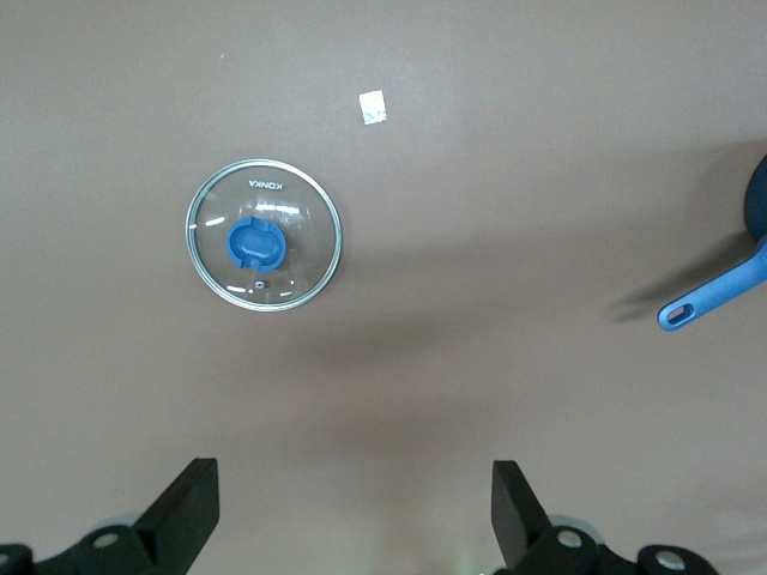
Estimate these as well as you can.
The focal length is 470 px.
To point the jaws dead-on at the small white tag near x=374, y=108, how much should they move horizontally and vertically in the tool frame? It's 0.4 cm to the left and 23.0 cm up.
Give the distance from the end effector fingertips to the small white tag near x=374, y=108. The gap is 42.2 cm.
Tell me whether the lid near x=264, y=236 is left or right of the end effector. Going by the photo, left.
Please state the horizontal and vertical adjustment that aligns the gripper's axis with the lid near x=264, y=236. To line the gripper up with the lid near x=264, y=236 in its own frame, it should move 11.9 cm to the left and 9.2 cm up.
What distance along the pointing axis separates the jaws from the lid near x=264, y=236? Approx. 33.3 cm.
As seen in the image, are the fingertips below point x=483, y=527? No.
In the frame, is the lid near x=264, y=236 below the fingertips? No.
